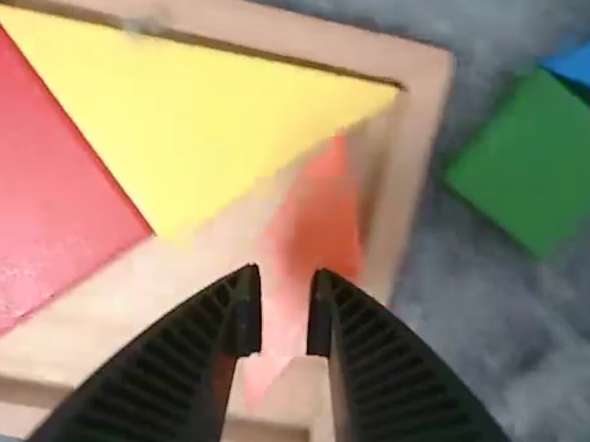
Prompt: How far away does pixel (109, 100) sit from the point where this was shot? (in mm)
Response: Roughly 136 mm

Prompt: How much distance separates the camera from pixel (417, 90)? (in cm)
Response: Roughly 13.7 cm

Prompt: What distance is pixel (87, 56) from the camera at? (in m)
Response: Roughly 0.133 m

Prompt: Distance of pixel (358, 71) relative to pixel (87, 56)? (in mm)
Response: Roughly 65 mm

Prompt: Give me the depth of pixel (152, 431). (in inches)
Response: Roughly 3.3 in

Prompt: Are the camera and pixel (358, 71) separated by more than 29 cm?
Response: No

